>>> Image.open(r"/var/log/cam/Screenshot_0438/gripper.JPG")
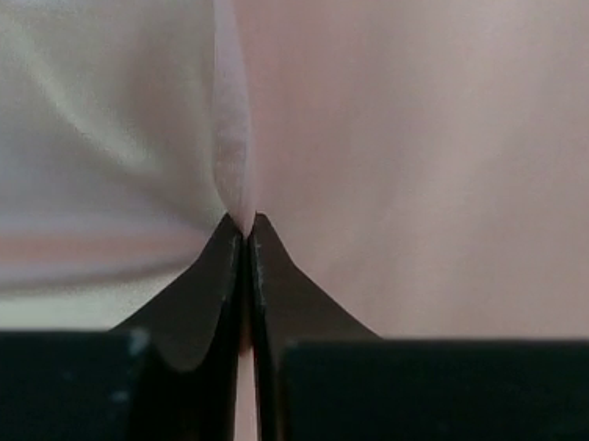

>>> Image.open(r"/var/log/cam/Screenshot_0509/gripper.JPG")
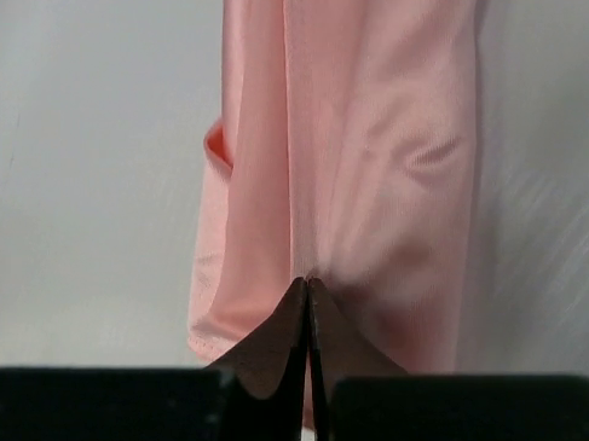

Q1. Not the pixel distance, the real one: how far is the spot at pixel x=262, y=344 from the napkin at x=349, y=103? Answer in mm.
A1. About 79 millimeters.

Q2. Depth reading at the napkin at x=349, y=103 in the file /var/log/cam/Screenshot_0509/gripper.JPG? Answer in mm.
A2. It's about 141 millimeters away.

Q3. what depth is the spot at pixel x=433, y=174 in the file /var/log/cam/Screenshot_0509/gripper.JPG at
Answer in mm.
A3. Roughly 127 millimeters from the viewpoint.

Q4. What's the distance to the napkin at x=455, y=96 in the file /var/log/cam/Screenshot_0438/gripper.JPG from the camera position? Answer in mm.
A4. It's 147 millimeters away.

